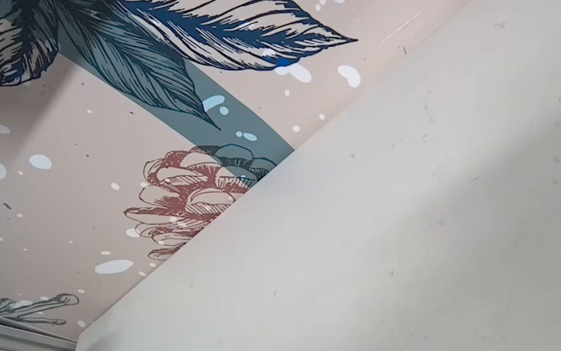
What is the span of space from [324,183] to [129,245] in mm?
360

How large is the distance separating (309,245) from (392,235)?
10.4 cm

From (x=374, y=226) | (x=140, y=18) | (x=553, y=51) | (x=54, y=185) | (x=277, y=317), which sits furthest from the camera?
(x=54, y=185)

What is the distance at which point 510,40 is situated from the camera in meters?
0.334

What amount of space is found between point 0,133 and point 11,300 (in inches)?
13.35

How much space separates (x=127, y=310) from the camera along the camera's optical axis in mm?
711

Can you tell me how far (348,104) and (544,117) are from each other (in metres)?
0.235

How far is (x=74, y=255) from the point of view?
69.5 cm

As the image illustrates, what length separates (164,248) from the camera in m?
0.672

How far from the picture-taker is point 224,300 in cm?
49.6

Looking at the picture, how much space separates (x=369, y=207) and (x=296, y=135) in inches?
6.87

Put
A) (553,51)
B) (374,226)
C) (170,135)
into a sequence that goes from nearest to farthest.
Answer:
(553,51)
(374,226)
(170,135)

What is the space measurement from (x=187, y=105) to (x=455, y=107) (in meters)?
0.303

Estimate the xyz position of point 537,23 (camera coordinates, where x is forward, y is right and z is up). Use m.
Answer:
(0.319, 0.204, 0.112)

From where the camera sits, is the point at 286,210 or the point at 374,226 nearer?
the point at 374,226

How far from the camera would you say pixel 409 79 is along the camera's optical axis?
1.364 feet

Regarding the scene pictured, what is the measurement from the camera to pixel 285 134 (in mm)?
527

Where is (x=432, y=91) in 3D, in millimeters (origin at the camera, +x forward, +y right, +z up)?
(379, 140, 71)

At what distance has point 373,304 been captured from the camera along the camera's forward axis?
12.57 inches

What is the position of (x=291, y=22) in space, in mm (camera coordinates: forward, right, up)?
(451, 16, 141)

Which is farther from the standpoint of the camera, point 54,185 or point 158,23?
point 54,185

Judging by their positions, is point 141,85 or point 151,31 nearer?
point 151,31

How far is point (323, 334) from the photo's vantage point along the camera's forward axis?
1.135 feet
